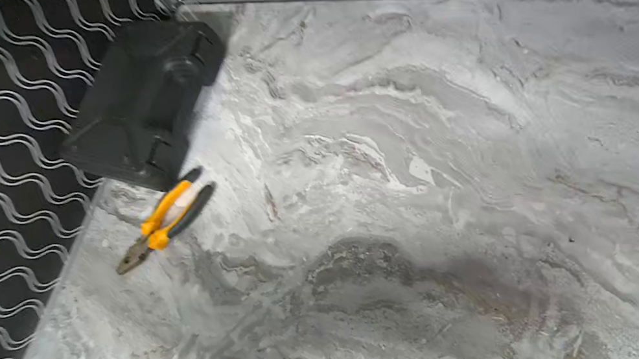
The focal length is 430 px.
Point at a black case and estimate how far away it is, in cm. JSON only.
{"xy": [125, 140], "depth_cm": 59.8}
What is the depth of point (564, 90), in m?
0.46
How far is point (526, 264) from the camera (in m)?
0.41
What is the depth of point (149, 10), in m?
0.79
